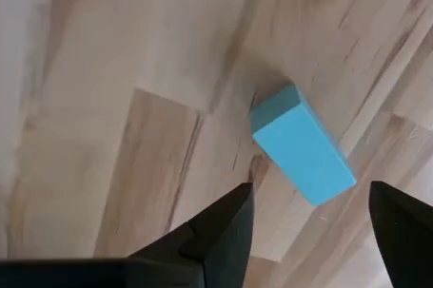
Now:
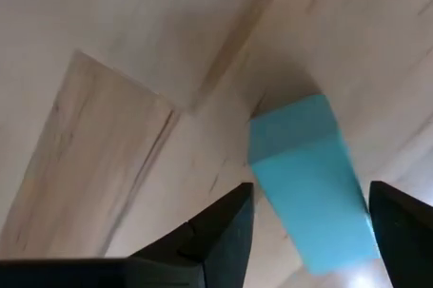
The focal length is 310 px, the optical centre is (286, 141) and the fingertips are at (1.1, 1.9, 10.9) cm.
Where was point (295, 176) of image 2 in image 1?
[282, 138]
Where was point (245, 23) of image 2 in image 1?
[234, 46]
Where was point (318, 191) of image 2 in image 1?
[300, 145]
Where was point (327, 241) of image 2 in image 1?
[318, 180]
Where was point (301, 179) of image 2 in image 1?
[286, 139]
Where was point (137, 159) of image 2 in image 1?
[181, 153]
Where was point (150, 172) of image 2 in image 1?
[191, 161]
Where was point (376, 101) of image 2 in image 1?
[330, 82]
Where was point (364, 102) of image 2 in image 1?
[322, 84]
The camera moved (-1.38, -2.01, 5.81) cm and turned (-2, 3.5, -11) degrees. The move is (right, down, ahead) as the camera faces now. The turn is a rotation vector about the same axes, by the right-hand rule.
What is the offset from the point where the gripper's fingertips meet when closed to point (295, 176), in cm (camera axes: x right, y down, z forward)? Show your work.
Match in image 1: (282, 138)
Lens distortion: small
Without the rotation = (282, 138) rotated by (2, -3.5, 11) degrees = (265, 125)
Shift in y = 125 − 176 = -51 px
Pixels from centre = 125 − 141 = -16 px
Depth = (focal length × move down − pixels from centre × move ahead) ÷ shift = (310 × (-2.01) − (-16) × 5.81) ÷ (-51) = (-623.1 − (-92.96)) ÷ (-51) = -530.14 ÷ (-51) = 10.4 cm
Right of the camera = (x − centre x) × depth ÷ focal length = (295 − 286) × 10.4 ÷ 310 = 0.3 cm
Down from the camera = (y − centre y) × depth ÷ focal length = (176 − 141) × 10.4 ÷ 310 = 1.2 cm
Offset = (right, down, depth) − fingertips = (0.3, 1.2, 10.4) − (1.1, 1.9, 10.9) = (-0.8, -0.7, -0.5) cm
Between the fingers? yes
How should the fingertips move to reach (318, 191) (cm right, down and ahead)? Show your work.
Match in image 1: (300, 145)
Lens distortion: small
Without the rotation = (300, 145) rotated by (2, -3.5, 11) degrees = (281, 135)
Shift in y = 135 − 191 = -56 px
Pixels from centre = 135 − 141 = -6 px
Depth = (focal length × move down − pixels from centre × move ahead) ÷ shift = (310 × (-2.01) − (-6) × 5.81) ÷ (-56) = (-623.1 − (-34.86)) ÷ (-56) = -588.24 ÷ (-56) = 10.5 cm
Right of the camera = (x − centre x) × depth ÷ focal length = (318 − 286) × 10.5 ÷ 310 = 1.1 cm
Down from the camera = (y − centre y) × depth ÷ focal length = (191 − 141) × 10.5 ÷ 310 = 1.7 cm
Offset = (right, down, depth) − fingertips = (1.1, 1.7, 10.5) − (1.1, 1.9, 10.9) = (0.0, -0.2, -0.4) cm
Between the fingers? yes
